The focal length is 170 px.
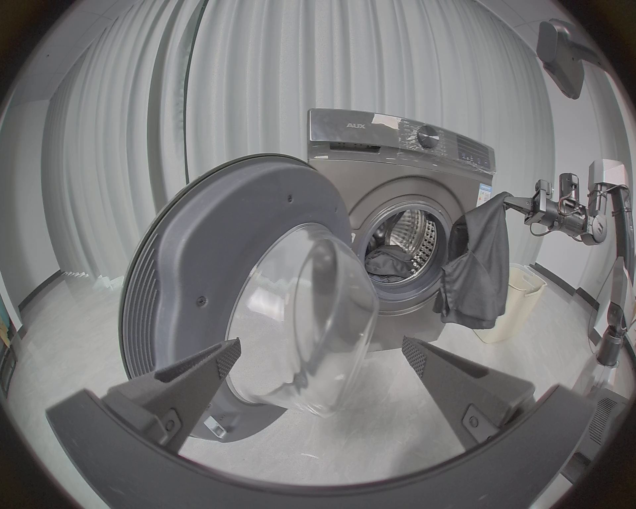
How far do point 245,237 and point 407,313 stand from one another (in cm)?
62.6

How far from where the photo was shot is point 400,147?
0.34 meters

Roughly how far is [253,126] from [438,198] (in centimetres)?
89.6

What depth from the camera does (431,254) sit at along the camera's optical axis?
55.0 cm

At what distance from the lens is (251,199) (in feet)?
0.44

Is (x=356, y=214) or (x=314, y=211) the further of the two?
(x=356, y=214)

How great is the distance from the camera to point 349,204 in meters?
0.41

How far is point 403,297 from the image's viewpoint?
544 millimetres

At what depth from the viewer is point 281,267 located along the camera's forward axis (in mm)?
170

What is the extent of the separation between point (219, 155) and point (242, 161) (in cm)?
89.7

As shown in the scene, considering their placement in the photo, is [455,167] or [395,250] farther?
[395,250]

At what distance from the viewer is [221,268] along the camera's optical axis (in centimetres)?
12.5

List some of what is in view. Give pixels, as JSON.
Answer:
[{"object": "cream laundry basket", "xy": [515, 305]}]

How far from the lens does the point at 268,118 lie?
0.73m

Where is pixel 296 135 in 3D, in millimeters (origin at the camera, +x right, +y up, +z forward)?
(-108, 609, 776)

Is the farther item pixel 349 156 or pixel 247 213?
pixel 349 156

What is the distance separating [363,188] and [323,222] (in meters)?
0.21

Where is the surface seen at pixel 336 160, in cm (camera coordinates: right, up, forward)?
(4.5, 21.6, 36.8)
